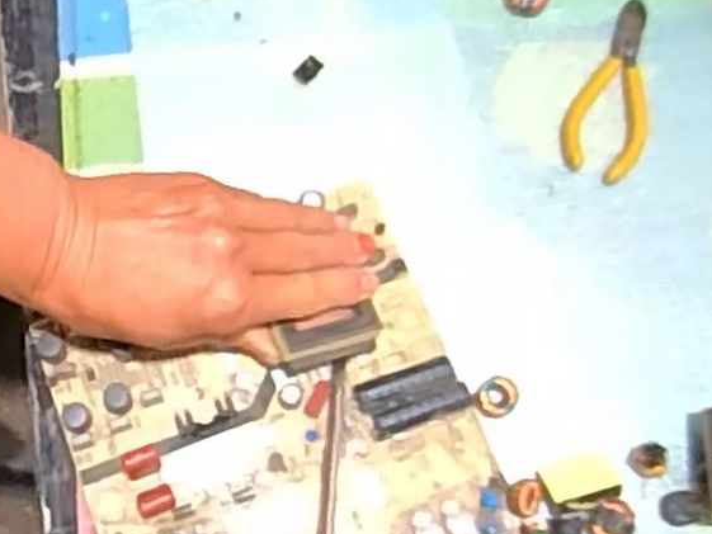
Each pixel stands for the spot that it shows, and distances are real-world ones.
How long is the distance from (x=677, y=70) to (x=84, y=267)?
331 millimetres

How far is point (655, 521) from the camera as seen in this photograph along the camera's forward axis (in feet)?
1.52

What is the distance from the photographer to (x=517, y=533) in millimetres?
445

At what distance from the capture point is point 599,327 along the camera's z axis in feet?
1.62

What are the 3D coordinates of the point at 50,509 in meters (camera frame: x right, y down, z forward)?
(-0.142, 0.113, 0.448)

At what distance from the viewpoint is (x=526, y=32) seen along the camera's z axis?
21.31 inches

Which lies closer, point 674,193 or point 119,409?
point 119,409

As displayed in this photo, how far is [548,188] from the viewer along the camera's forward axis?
0.52 metres

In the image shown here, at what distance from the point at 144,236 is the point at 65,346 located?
0.09 metres

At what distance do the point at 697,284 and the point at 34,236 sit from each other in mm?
319

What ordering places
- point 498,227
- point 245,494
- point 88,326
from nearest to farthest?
point 88,326 < point 245,494 < point 498,227

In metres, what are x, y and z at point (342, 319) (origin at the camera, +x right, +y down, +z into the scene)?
(-0.007, 0.024, 0.455)

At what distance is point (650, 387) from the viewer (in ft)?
1.59

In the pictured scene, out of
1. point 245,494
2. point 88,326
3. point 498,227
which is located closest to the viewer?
point 88,326

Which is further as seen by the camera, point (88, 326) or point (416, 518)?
point (416, 518)

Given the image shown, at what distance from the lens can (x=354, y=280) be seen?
1.499 ft

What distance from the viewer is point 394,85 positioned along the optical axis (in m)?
0.52

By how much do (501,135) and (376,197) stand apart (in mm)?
74

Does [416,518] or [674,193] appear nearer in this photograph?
[416,518]

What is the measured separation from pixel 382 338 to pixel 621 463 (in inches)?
4.79

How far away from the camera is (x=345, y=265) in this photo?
0.46m

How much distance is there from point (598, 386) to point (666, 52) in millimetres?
187

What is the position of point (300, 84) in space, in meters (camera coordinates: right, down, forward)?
(-0.030, -0.096, 0.520)
